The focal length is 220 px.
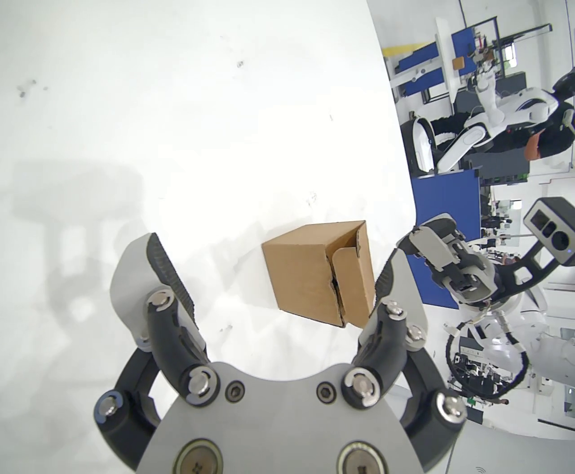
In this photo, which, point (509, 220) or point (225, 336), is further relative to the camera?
point (509, 220)

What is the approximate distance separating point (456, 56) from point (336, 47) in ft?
8.72

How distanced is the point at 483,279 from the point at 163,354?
0.29 metres

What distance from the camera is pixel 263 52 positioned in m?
0.23

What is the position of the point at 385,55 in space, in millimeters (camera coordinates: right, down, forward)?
(1104, -1970, 2129)

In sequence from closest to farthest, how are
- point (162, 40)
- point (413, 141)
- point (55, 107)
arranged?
point (55, 107), point (162, 40), point (413, 141)

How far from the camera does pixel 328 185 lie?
316mm

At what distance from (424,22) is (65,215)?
15.905 feet

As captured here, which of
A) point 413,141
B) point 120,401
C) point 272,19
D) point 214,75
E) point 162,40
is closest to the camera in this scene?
point 120,401

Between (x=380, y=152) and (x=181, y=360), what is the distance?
0.50 meters

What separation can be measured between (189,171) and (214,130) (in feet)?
0.16

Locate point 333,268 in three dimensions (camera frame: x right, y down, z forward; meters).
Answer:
(0.042, 0.020, 0.169)

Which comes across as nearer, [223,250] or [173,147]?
[173,147]

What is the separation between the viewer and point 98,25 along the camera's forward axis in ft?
0.43

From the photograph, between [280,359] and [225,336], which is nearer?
[225,336]

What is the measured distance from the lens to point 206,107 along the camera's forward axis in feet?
0.61

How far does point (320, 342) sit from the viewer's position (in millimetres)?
308

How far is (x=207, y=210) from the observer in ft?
0.62

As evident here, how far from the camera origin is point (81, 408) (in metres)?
0.13

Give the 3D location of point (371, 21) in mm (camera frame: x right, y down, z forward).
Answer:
(191, -463, 414)

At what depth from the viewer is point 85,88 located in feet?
0.42

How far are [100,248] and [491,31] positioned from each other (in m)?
4.29

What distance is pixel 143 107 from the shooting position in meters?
0.15
